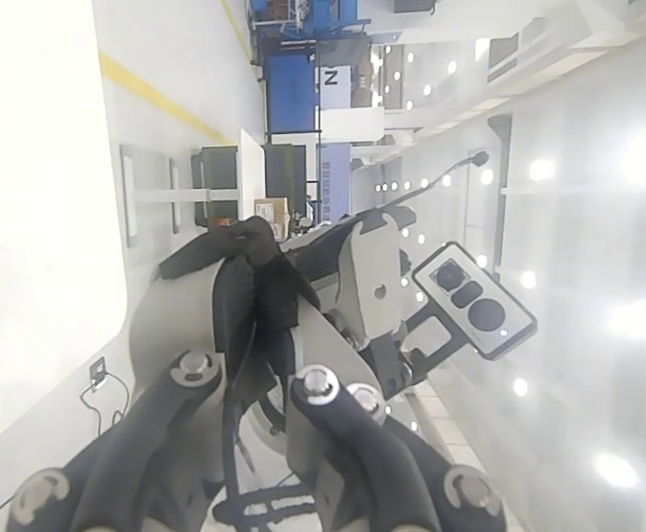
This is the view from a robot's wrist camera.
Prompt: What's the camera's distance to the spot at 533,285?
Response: ~561 cm

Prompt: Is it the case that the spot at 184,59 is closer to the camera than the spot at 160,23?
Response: No

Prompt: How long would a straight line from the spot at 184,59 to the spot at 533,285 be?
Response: ~469 cm

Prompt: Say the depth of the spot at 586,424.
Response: ~483 cm

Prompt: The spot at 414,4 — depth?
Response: ~554 cm

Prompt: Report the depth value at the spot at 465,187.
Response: ~667 cm

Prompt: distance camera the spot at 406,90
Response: ~714 cm

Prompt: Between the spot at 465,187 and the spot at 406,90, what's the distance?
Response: ~187 cm

